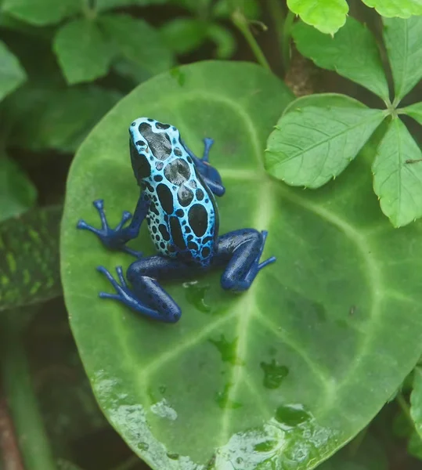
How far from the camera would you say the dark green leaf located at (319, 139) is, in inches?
8.6in
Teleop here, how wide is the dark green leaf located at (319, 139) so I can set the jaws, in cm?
2.1cm
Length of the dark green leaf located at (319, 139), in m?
0.031m
